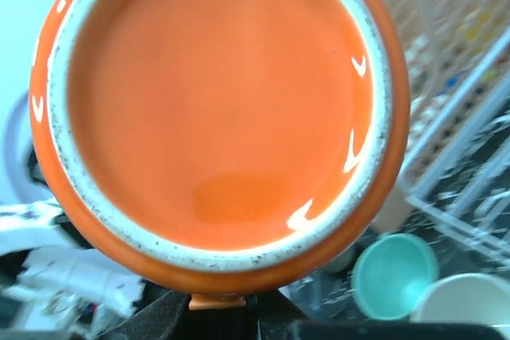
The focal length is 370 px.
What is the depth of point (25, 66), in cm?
70.0
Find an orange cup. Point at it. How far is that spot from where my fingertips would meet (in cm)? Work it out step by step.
Where the fingertips would meet: at (227, 267), depth ≈ 14.9 cm
Orange cup: at (220, 138), depth ≈ 8.4 cm
Forward = object depth - fingertip depth = 8.4 - 14.9 = -6.5 cm
Right of the fingertips ≈ 0.2 cm
Down from the fingertips ≈ -3.7 cm
Straight-line distance = sqrt(forward^2 + right^2 + down^2) = sqrt((-6.5)^2 + 0.2^2 + (-3.7)^2) = 7.5 cm
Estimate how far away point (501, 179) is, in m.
0.390
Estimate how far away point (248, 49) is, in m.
0.084
